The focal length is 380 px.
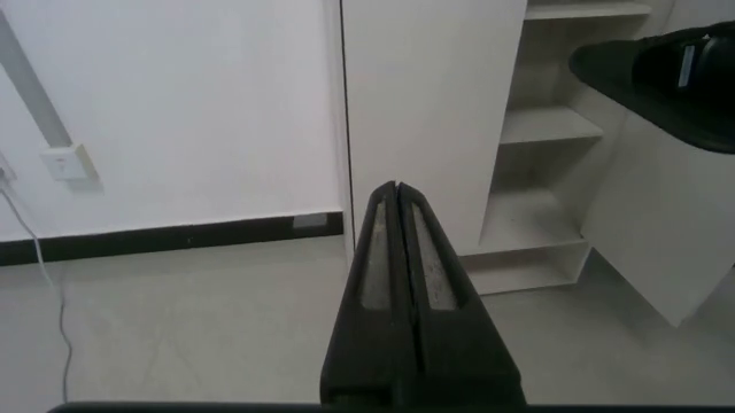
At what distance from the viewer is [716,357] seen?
27.28 inches

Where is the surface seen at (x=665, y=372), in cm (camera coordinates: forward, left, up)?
(67.1, -54.5, -29.9)

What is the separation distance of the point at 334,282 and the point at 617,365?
22.11 inches

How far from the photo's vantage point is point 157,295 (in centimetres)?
78.1

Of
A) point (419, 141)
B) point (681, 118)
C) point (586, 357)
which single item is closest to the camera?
point (681, 118)

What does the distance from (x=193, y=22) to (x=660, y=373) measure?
1.047 metres

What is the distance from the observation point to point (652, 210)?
60.8 centimetres

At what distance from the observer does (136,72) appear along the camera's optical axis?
0.672 m

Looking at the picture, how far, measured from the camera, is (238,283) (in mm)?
804

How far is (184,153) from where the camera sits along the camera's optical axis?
2.494 feet

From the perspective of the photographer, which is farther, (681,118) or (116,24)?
(116,24)

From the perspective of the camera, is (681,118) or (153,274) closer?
(681,118)

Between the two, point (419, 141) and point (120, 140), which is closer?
point (419, 141)

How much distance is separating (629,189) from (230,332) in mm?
768

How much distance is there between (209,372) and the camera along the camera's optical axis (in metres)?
0.662

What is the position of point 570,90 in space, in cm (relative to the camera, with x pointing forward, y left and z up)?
(74.0, -40.5, 23.8)

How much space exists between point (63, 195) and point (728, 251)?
3.899ft

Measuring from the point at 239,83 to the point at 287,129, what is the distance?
0.407ft

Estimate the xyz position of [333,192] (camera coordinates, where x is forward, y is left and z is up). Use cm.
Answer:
(85.4, 7.6, 3.9)

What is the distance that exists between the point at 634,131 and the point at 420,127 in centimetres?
35.5

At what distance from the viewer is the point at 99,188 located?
0.774m

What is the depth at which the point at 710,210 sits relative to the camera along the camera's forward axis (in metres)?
0.542

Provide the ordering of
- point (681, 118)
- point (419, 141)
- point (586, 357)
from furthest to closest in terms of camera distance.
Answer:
point (586, 357) → point (419, 141) → point (681, 118)
